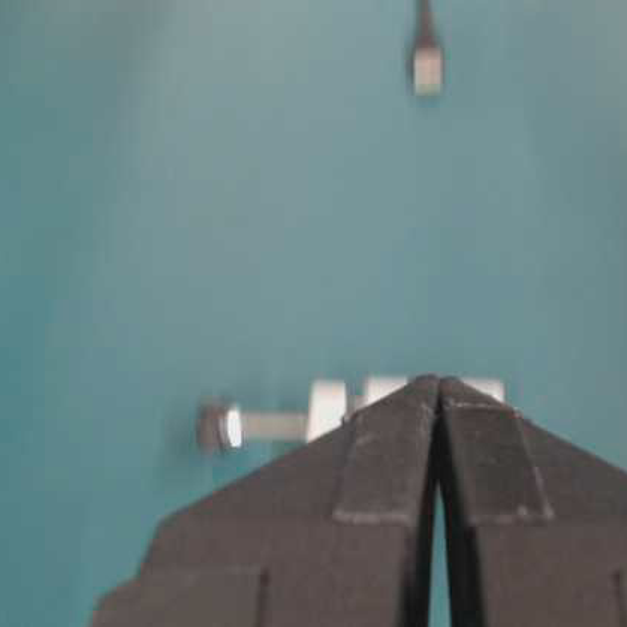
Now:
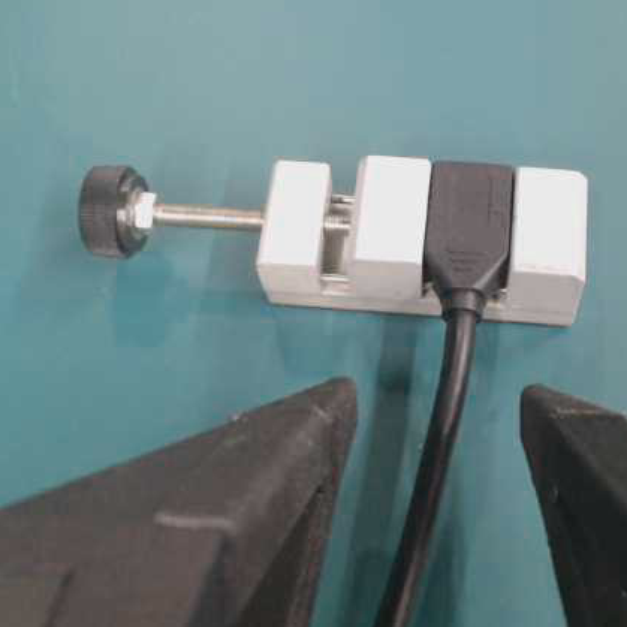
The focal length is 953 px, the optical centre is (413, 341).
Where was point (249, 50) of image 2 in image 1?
[286, 296]
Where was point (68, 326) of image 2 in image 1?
[186, 488]
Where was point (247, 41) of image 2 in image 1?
[284, 290]
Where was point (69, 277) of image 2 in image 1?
[184, 456]
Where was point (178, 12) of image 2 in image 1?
[238, 272]
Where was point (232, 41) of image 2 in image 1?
[275, 291]
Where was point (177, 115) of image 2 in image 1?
[243, 344]
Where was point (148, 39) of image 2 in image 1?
[220, 292]
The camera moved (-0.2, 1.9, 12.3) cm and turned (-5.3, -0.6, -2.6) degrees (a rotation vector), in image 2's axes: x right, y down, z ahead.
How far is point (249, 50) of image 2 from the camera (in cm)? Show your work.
Match in image 1: (286, 296)
Lens distortion: small
With the camera's turn undone = (286, 296) rotated by (5.3, 0.6, 2.6) degrees = (299, 202)
Parallax in y = 202 - 50 = 152 px
Pixels from centre = 202 - 341 = -139 px
Depth = (focal length × move down - pixels from centre × move ahead) / parallax = (953 × 1.9 - (-139) × 12.3) / 152 = (1810.7 - (-1709.7)) / 152 = 3520.4 / 152 = 23.2 cm
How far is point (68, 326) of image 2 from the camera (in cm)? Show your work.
Match in image 1: (186, 488)
Lens distortion: small
With the camera's turn undone = (186, 488) rotated by (5.3, 0.6, 2.6) degrees = (194, 388)
Parallax in x = 194 - 68 = 126 px
Pixels from centre = 194 - 413 = -219 px
Depth = (focal length × move right - pixels from centre × move ahead) / parallax = (953 × (-0.2) - (-219) × 12.3) / 126 = (-190.6 - (-2693.7)) / 126 = 2503.1 / 126 = 19.9 cm
